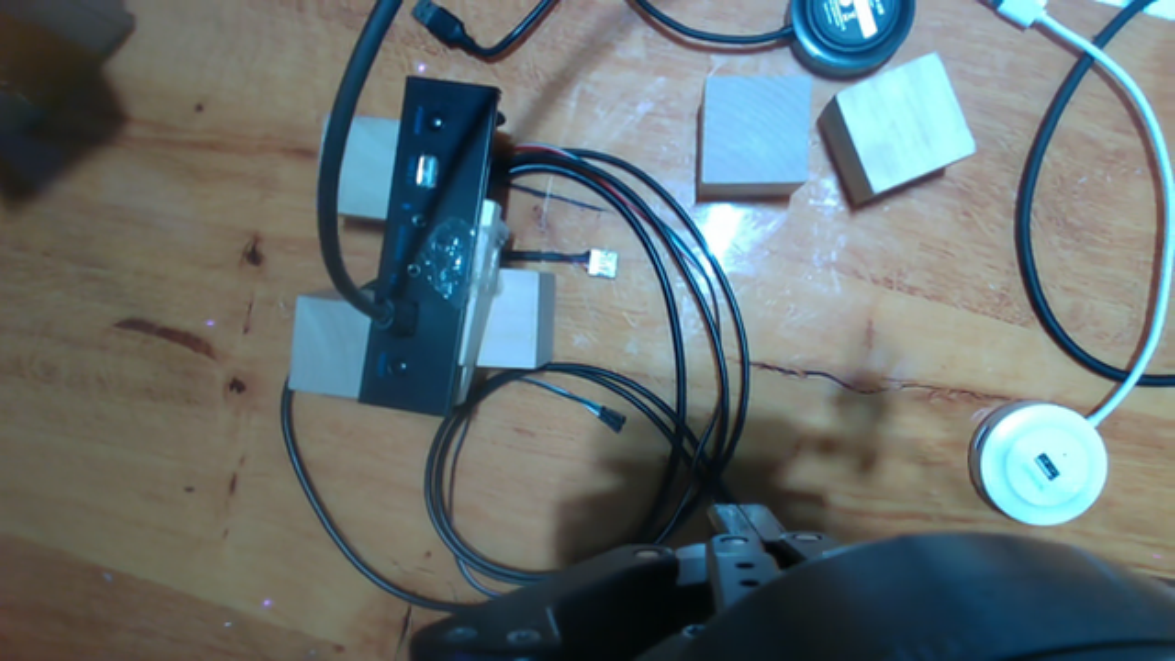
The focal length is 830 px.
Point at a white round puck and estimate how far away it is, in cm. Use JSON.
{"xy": [1038, 448], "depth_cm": 40.4}
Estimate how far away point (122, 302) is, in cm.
47.0
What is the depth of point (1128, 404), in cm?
42.0
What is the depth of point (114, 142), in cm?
46.7
